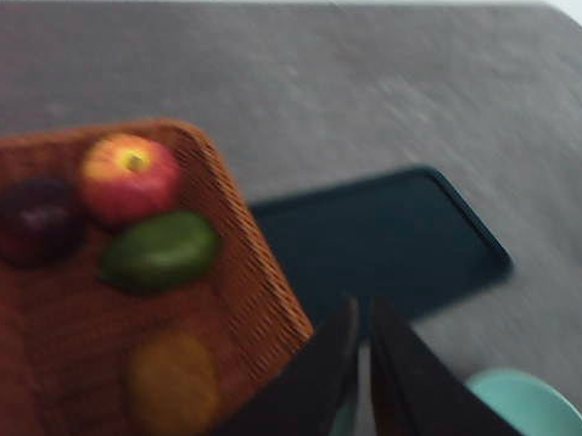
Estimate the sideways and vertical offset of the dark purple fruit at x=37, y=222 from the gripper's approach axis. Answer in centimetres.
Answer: It's 22.2 cm left and 8.7 cm down.
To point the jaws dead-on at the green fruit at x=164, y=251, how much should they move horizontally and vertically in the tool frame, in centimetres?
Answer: You'd move 14.3 cm left and 11.4 cm down.
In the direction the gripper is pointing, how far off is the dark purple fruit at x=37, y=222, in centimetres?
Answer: Still 23.6 cm.
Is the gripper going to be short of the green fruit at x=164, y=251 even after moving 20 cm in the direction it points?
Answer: Yes.
